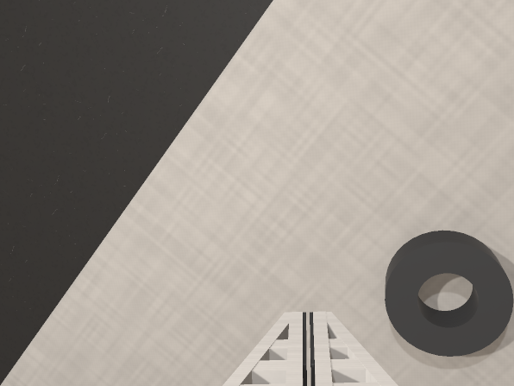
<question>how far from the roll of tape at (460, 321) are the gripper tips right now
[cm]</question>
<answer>16.6</answer>
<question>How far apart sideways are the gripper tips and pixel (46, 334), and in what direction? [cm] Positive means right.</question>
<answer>-18.2</answer>
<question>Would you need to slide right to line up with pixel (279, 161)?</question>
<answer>no</answer>
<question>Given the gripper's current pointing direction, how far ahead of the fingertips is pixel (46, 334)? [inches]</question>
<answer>7.2</answer>
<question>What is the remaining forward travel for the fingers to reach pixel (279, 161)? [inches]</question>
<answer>6.2</answer>
